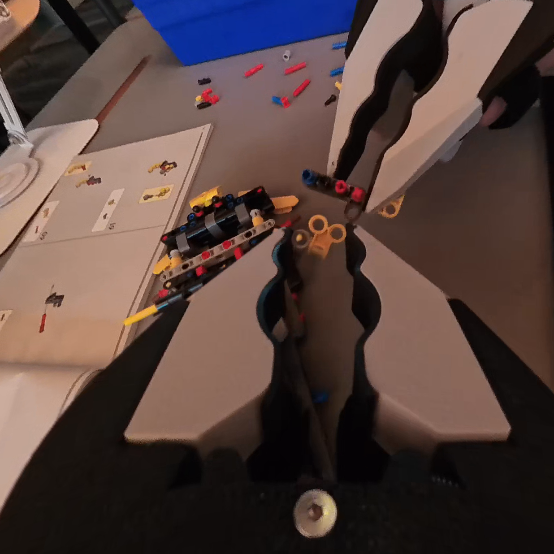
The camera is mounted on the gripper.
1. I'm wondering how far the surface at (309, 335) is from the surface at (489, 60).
6.4 inches
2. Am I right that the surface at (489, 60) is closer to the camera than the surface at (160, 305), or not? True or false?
True
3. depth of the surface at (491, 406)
2.5 inches
